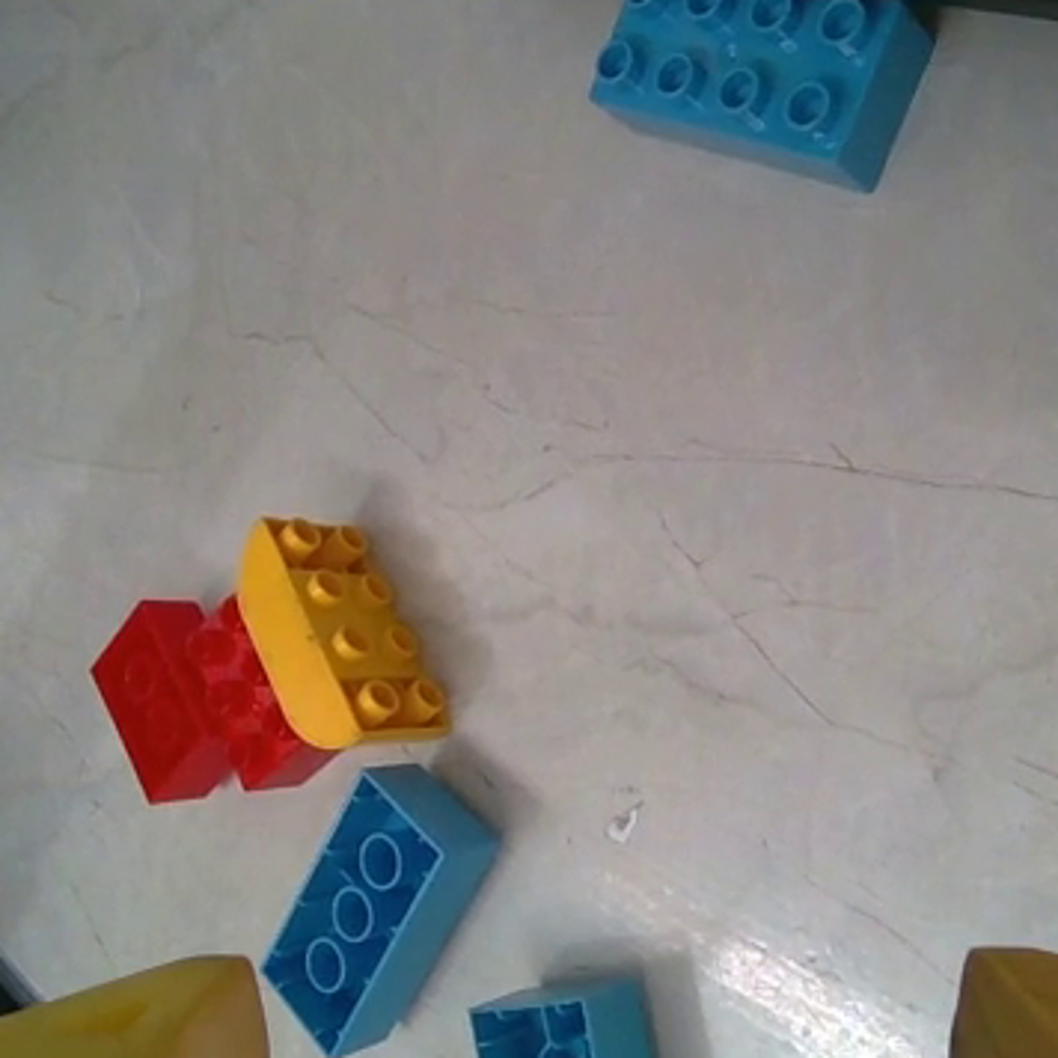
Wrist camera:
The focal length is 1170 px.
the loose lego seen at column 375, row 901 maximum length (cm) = 6.8
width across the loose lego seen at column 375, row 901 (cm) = 3.7
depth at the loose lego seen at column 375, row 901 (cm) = 27.3
